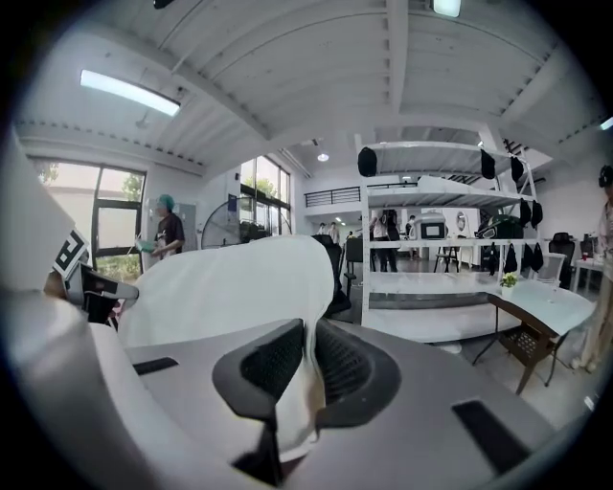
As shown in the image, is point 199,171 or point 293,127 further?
point 199,171

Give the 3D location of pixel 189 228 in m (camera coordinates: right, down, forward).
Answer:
(-2.308, -0.323, 2.312)

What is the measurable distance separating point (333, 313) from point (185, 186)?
12.333ft

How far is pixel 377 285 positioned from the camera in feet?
3.984

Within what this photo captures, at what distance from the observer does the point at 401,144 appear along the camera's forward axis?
1.012m

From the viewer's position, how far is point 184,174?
244.2 centimetres

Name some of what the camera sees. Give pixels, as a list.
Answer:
- cushion (230,287)

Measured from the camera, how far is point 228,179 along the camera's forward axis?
11.827 ft

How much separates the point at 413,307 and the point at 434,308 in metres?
0.297

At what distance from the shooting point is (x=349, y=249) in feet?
8.153

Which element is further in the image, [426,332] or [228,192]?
[228,192]

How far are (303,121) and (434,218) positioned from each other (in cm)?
229.8

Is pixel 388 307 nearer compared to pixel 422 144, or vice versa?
pixel 422 144

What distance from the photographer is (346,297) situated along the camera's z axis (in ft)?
4.902

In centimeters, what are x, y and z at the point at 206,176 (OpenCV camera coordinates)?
(-247.5, -164.7, 286.9)

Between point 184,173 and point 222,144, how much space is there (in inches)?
47.39

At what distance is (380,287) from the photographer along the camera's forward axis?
1161 mm

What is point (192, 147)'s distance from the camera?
6.779 ft
